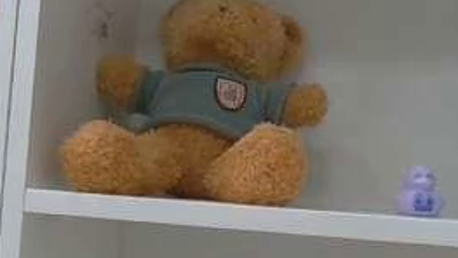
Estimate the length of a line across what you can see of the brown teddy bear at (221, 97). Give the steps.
Physical span ≈ 22.2 cm
Opposite edges: (97, 88), (327, 105)
Span in the image = √((327 - 97)² + (105 - 88)²) = 231 px
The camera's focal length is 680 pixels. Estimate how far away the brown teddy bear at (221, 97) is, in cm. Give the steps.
Distance from the camera = focal length × physical span / span in the image = 680 × 22.2 / 231 = 65.4 cm
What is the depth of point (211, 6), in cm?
64.3
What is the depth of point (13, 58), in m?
0.54
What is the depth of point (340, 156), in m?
0.72
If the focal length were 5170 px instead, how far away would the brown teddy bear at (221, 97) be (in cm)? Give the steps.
Distance from the camera = focal length × physical span / span in the image = 5170 × 22.2 / 231 = 496.9 cm
